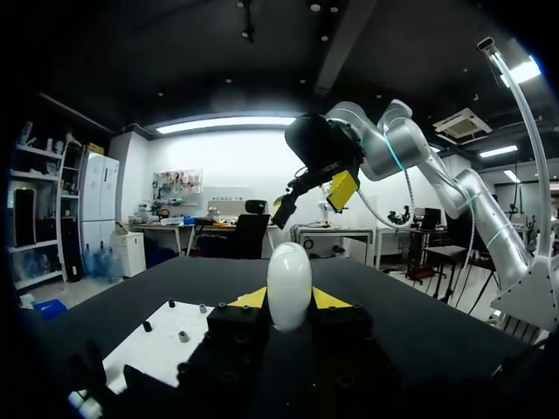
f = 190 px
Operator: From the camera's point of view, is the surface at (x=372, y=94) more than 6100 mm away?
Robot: no
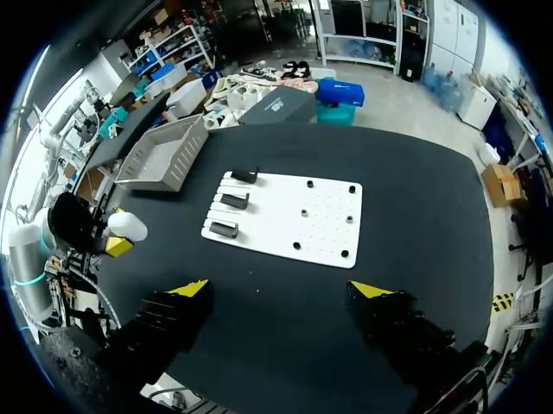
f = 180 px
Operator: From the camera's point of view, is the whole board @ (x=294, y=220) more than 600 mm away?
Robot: no
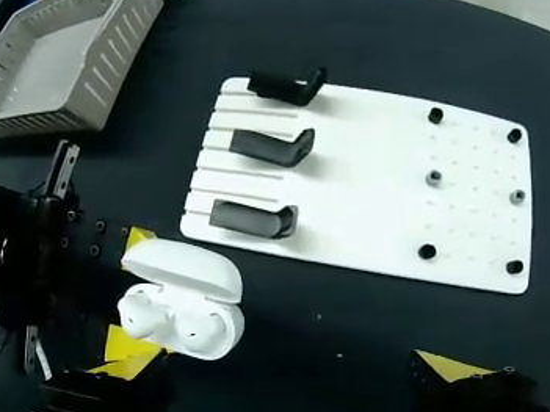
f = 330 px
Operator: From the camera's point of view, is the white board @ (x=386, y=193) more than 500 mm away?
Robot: no
